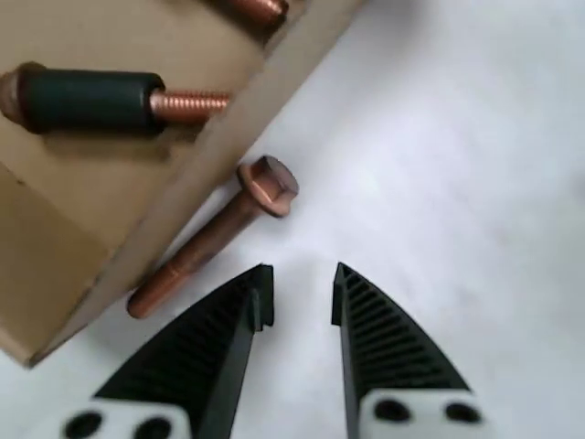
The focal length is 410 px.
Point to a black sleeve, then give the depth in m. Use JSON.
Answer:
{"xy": [91, 99], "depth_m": 0.118}

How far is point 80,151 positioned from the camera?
0.142 metres

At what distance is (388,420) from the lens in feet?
0.240

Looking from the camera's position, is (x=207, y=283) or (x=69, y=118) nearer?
(x=69, y=118)

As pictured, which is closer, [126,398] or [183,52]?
[126,398]

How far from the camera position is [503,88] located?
0.123 meters

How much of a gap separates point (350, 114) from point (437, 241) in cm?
5.0

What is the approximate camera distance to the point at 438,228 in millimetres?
133

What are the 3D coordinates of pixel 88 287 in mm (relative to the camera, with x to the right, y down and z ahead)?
(-47, 16, 96)

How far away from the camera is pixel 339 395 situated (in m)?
0.149

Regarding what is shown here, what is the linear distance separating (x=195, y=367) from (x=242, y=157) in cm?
7.1

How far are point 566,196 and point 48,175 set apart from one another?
0.559ft

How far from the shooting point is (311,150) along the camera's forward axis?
0.134m

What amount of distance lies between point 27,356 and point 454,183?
126mm

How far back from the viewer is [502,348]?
13.7 cm

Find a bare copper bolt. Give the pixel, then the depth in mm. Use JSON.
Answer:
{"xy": [214, 233], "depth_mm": 133}

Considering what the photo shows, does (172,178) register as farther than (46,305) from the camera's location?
No

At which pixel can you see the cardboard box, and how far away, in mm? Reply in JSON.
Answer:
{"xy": [55, 228], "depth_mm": 139}

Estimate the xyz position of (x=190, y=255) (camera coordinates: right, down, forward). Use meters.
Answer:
(-0.034, 0.012, 0.136)

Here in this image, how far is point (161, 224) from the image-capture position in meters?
0.109
